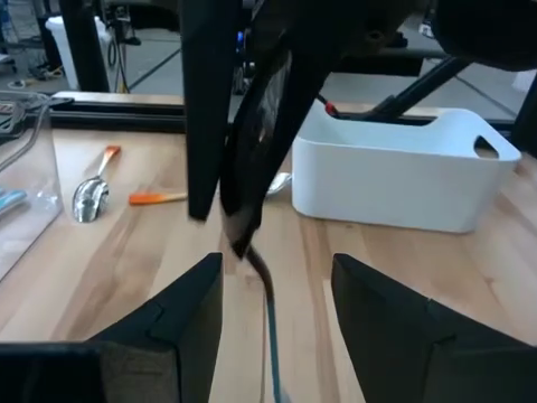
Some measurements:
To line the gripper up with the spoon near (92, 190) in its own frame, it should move 168 mm left and 57 mm down.
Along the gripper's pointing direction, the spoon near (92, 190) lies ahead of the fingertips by 254 mm.
